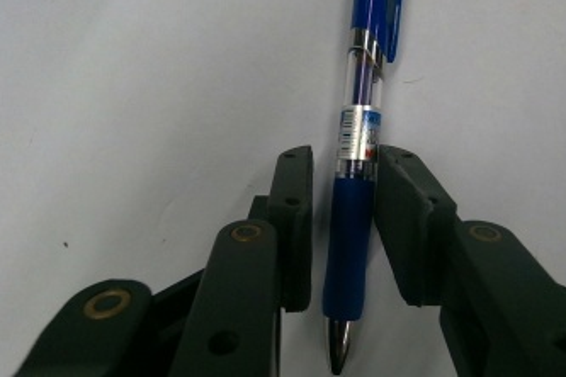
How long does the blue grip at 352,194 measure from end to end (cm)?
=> 3.8 cm.
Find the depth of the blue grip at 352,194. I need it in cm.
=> 9.6 cm.
